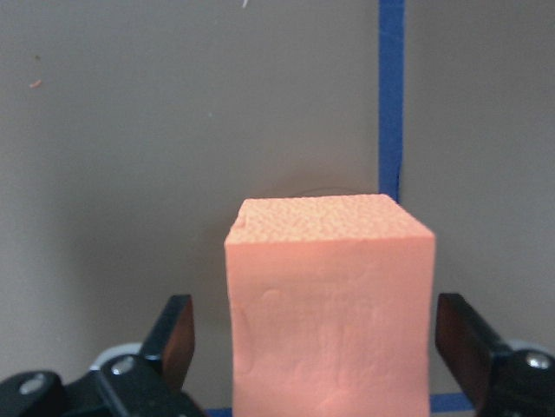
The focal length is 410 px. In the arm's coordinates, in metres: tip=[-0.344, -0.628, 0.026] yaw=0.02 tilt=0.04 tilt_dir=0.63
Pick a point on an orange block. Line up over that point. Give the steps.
Orange block: at (329, 304)
Where the gripper would land: (313, 305)
Error right in the picture ≈ 0.002 m
Error up in the picture ≈ 0.018 m
Picture right, in the arm's axes = (cos(yaw), sin(yaw)) = (cos(0.02), sin(0.02)) = (1.000, 0.020)
Picture up, in the arm's axes = (-sin(yaw), cos(yaw)) = (-0.020, 1.000)
Move = error right · picture right + error up · picture up = 0.002 · (1.000, 0.020) + 0.018 · (-0.020, 1.000) = (0.002, 0.018) m
Goal = tip + move = (-0.344, -0.628) + (0.002, 0.018) = (-0.342, -0.610) m
Distance to move = √(0.002² + 0.018²) = 0.018 m
Lined up before moving (within 0.02 m)? 0.018 < 0.02, so yes
